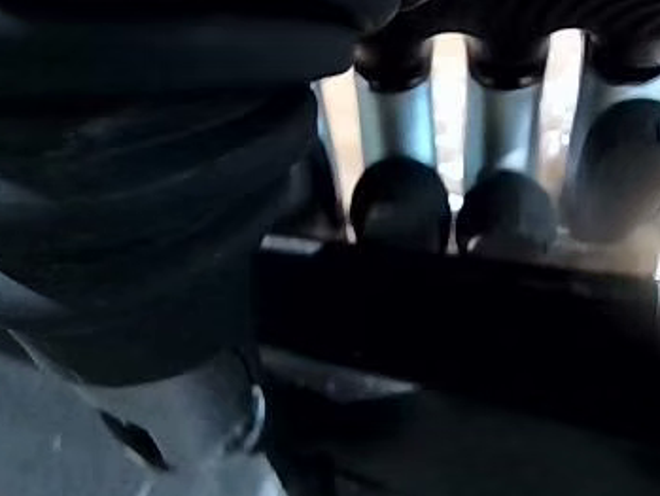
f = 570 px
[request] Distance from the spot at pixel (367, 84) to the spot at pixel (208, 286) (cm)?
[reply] Roughly 6.9 centimetres
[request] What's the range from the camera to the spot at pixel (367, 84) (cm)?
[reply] Roughly 12.4 centimetres
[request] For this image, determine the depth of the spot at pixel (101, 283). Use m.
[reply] Roughly 0.067 metres
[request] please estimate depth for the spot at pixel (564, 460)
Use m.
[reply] Roughly 0.097 metres
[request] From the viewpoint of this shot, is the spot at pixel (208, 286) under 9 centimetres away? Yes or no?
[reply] Yes
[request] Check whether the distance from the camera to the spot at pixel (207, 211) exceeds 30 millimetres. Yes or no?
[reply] Yes
